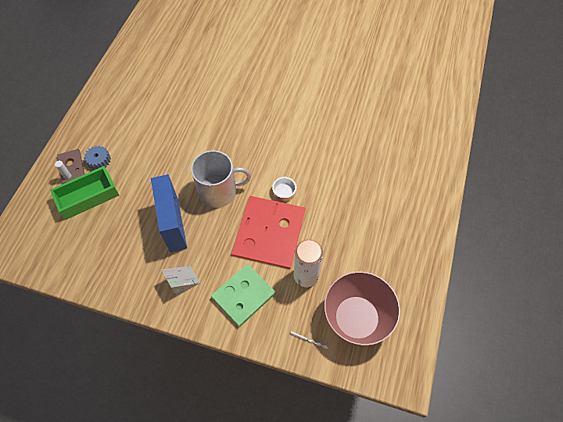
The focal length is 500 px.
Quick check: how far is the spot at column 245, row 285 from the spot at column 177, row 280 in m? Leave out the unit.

0.14

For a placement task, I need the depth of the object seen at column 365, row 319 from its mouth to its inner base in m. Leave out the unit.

0.07

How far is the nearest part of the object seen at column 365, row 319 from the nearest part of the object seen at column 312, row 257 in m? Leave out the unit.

0.04

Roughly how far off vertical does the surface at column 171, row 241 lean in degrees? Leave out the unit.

0

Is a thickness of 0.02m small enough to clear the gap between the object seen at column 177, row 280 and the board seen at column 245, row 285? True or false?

True

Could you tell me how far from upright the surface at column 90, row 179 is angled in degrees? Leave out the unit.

3

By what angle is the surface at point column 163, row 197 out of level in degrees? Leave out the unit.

0

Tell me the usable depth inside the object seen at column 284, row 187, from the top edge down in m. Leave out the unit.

0.02

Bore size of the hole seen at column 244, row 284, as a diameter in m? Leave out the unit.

0.02

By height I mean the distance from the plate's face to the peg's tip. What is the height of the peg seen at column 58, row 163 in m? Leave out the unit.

0.05

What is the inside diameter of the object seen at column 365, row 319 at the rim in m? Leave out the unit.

0.14

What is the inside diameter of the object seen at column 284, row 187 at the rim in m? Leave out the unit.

0.05

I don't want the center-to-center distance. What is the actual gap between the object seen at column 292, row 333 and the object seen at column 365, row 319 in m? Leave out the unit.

0.04

